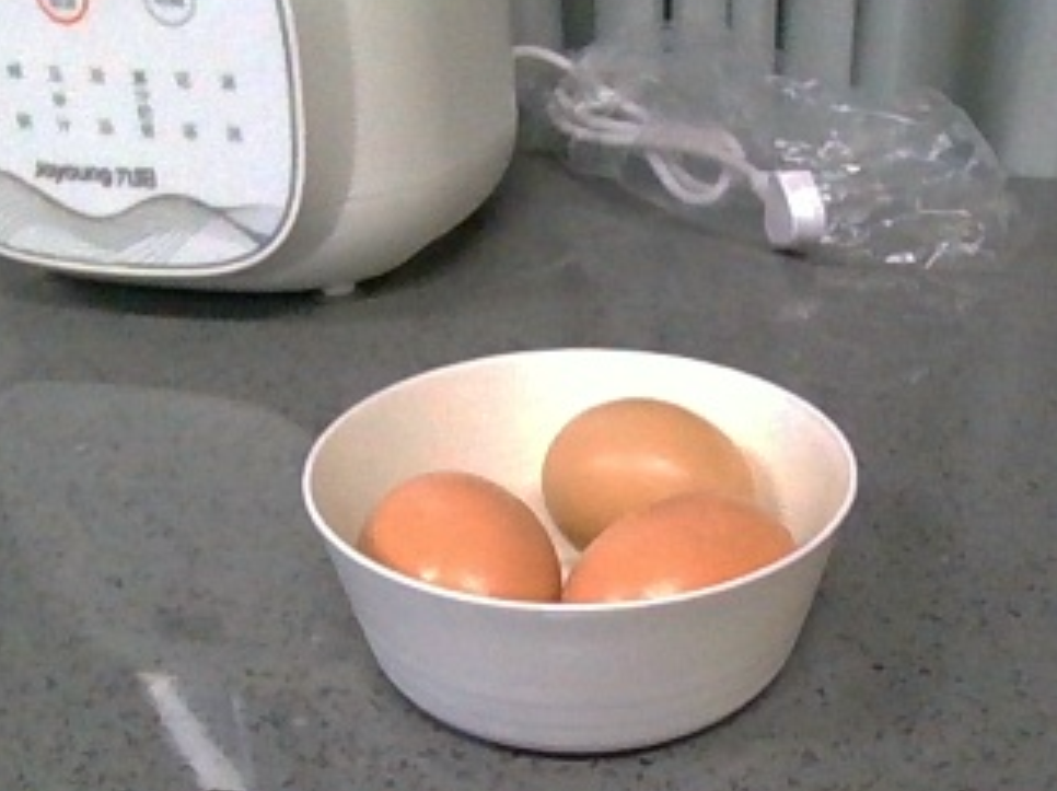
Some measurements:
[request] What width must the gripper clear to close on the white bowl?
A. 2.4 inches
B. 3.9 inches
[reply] B. 3.9 inches
